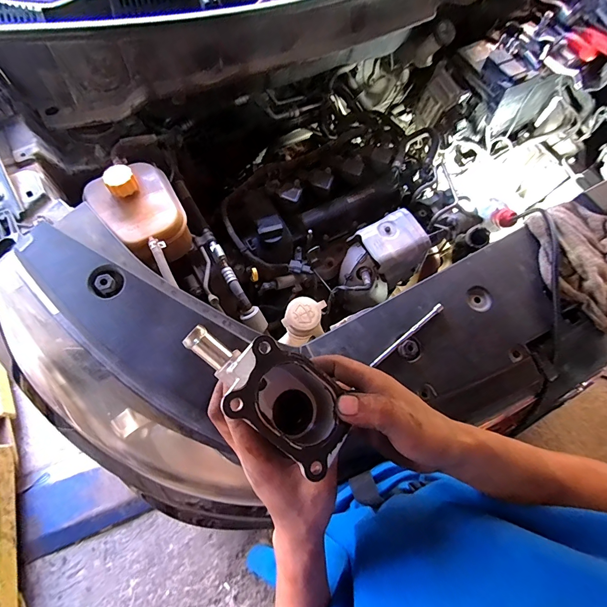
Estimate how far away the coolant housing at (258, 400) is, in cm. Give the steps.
Opposite edges: (191, 330), (341, 445)
Actual size: about 14.2 cm
Size in pixels = sqrt((341 - 191)^2 + (445 - 330)^2) = 189 px
Focal length: about 350 px
Distance from the camera = focal length * actual size / size in pixels = 350 * 14.2 / 189 = 26.3 cm
